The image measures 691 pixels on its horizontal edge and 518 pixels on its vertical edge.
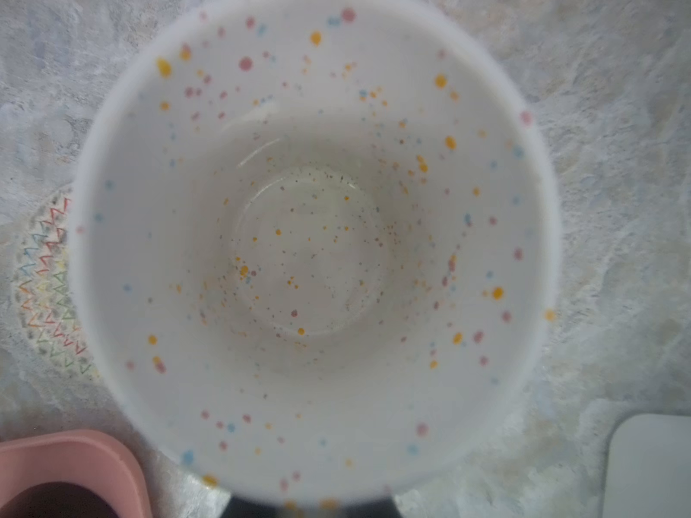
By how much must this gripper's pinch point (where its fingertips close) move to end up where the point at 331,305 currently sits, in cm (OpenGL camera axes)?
(0.3, 2.9, -4.9)

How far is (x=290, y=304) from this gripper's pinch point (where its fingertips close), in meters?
0.058

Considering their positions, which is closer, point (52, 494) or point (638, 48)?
point (52, 494)

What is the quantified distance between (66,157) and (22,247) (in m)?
0.053

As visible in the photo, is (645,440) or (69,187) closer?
(69,187)

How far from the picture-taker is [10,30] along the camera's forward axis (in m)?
0.137

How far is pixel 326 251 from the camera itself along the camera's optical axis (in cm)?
14.2

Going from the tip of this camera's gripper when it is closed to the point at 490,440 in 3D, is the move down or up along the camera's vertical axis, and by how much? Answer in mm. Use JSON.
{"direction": "down", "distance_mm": 43}

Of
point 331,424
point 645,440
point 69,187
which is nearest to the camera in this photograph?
point 331,424

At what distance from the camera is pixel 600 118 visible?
0.169 meters

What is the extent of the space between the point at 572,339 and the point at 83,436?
26.5cm

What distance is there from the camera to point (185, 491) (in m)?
0.155

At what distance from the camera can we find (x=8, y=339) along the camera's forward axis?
0.143 meters

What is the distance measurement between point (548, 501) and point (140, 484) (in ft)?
0.736

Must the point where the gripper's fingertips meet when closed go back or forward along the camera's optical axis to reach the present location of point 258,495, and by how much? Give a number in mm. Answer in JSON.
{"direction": "back", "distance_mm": 42}

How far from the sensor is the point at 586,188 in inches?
6.70

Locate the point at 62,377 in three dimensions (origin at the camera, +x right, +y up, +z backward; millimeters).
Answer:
(-160, -62, -147)

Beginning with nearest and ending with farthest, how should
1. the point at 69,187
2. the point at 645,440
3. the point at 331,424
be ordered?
1. the point at 331,424
2. the point at 69,187
3. the point at 645,440

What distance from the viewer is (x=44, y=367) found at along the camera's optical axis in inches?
5.73

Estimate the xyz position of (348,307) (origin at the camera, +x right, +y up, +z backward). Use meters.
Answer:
(0.000, -0.023, -0.145)

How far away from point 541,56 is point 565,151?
1.87 inches

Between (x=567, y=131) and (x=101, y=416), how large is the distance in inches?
11.56

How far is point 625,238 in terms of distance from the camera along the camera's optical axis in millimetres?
173

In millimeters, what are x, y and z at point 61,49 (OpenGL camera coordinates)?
(-154, 106, -140)

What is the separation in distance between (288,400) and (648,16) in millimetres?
246

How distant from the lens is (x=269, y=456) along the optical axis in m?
0.060
